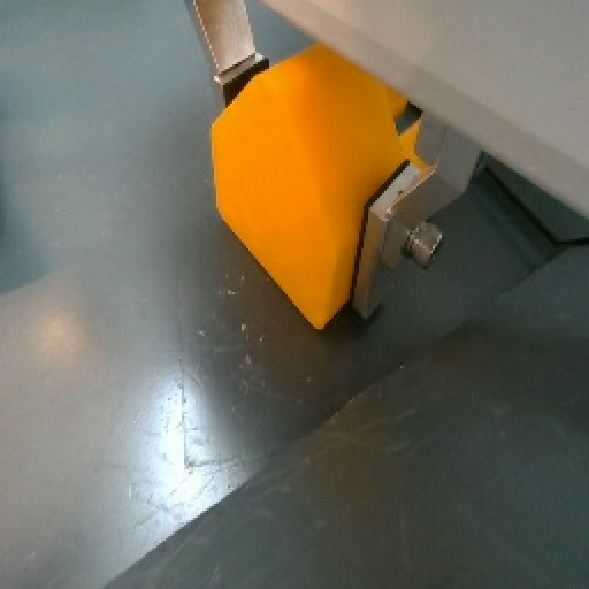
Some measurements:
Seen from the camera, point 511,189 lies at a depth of 16.3 centimeters.
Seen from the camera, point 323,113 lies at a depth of 11.3 centimeters.
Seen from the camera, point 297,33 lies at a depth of 23.1 centimeters.
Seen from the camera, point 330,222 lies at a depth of 11.4 centimeters.
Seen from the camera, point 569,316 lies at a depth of 11.0 centimeters.
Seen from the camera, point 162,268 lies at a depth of 14.3 centimeters.
